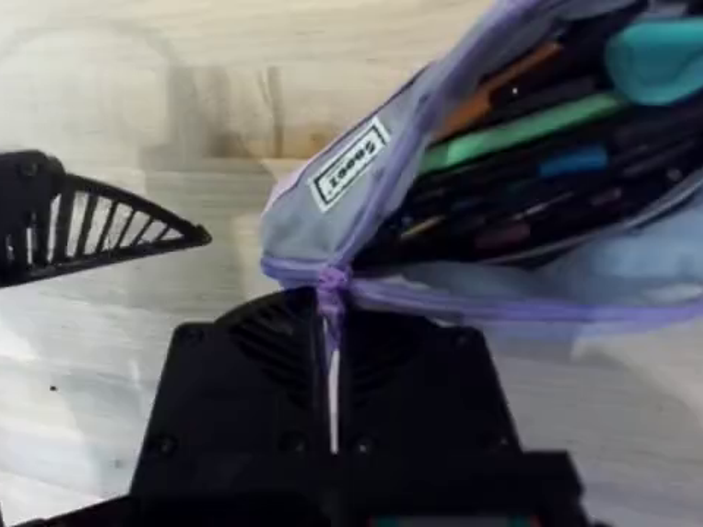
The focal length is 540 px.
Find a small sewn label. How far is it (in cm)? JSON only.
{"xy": [346, 167], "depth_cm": 22.1}
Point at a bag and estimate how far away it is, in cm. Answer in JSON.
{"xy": [324, 211], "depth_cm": 22.0}
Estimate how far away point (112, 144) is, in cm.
30.8
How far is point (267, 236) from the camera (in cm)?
23.0
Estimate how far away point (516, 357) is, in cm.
26.1
